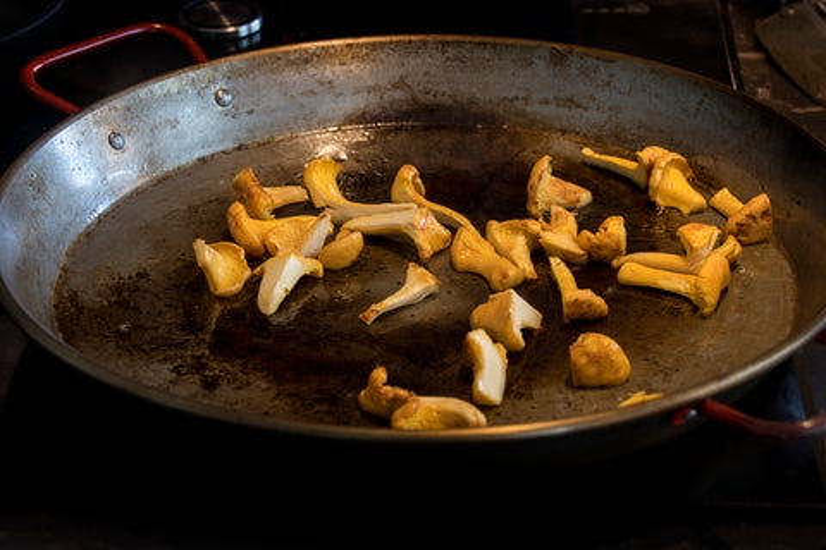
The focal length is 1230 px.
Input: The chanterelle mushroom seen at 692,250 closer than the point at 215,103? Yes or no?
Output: yes
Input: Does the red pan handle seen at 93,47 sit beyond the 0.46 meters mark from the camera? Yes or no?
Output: yes
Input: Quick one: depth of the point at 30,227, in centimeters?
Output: ~62.9 centimeters
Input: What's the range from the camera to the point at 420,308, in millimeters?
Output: ~599 millimeters
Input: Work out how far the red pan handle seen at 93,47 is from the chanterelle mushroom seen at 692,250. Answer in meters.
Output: ~0.354 meters
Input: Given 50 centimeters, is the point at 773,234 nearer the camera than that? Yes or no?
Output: no
